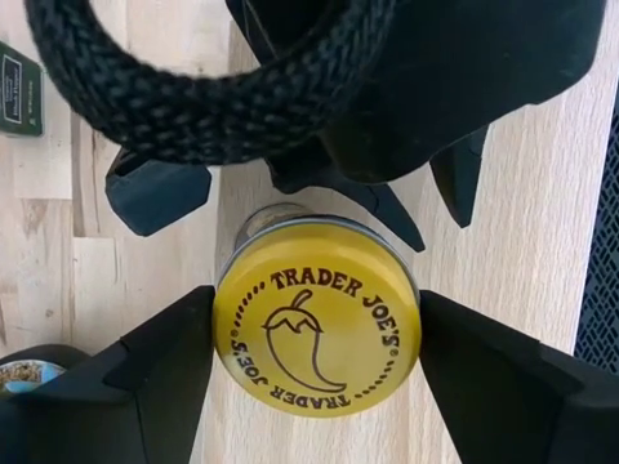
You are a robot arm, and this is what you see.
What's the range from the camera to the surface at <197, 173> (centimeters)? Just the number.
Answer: 12.2
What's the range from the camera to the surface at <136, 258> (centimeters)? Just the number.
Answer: 33.9
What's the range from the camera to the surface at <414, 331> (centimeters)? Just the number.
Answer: 9.5
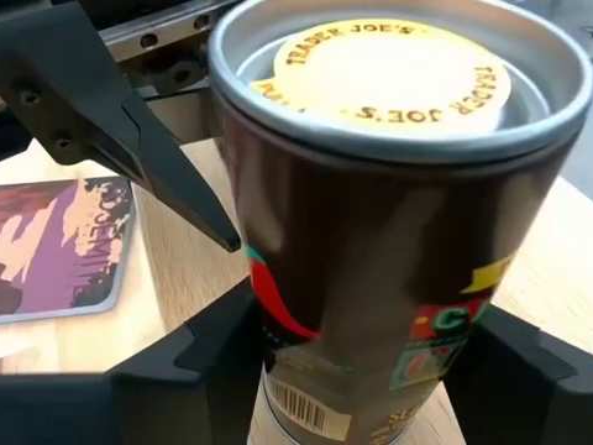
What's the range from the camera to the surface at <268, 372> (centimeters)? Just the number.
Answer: 9.2
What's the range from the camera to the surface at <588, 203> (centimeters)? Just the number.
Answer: 18.1
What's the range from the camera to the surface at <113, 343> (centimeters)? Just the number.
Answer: 29.4
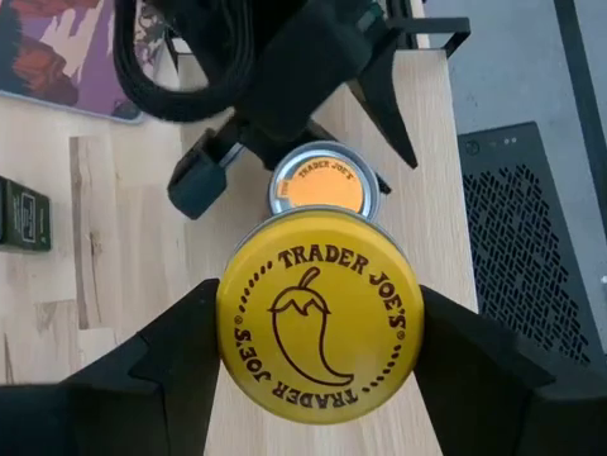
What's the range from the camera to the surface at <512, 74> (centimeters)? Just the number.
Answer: 134.4
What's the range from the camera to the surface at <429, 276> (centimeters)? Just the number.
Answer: 28.6
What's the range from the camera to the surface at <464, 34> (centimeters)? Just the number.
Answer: 27.7
